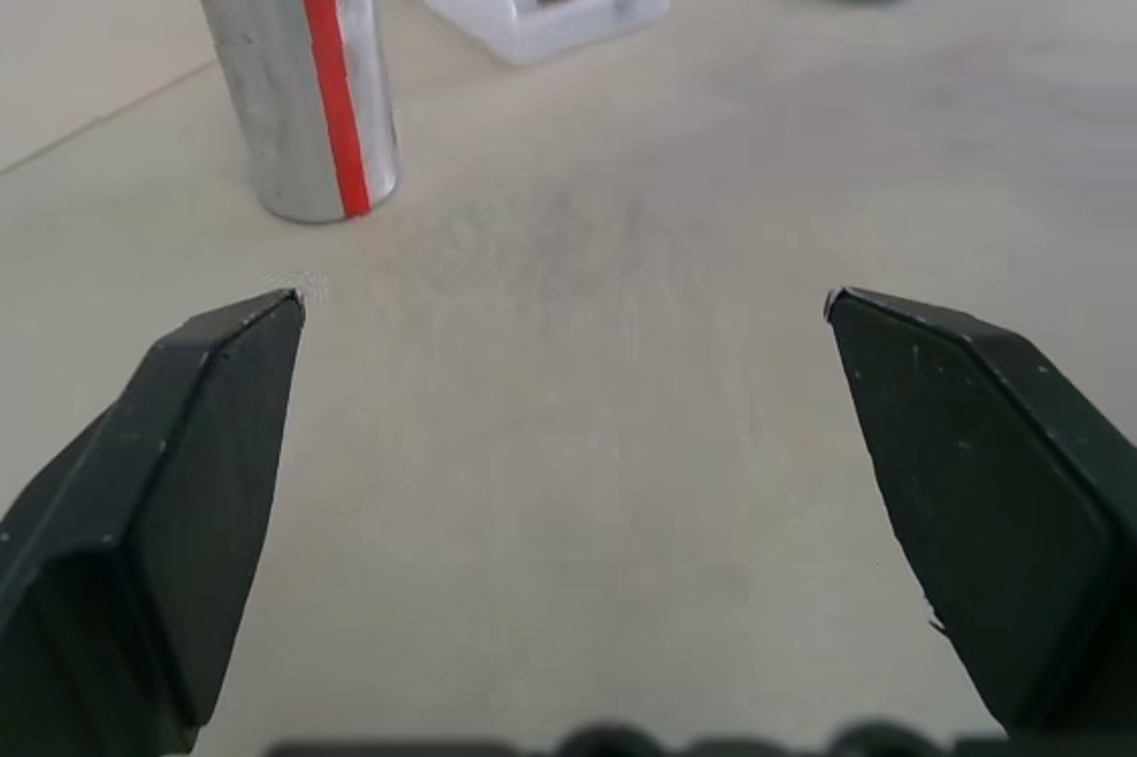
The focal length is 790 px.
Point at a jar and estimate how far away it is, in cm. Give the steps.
Location: (292, 31)
Edge pixels: (217, 51), (377, 17)
Size in the image = √((377 - 217)² + (51 - 17)²) = 164 px
Real size ≈ 5.5 cm
Distance from the camera = focal length · real size / size in the image = 790 · 5.5 / 164 = 26.5 cm
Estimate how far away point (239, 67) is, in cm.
26.4
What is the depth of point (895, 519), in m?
0.088
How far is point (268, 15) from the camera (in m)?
0.247
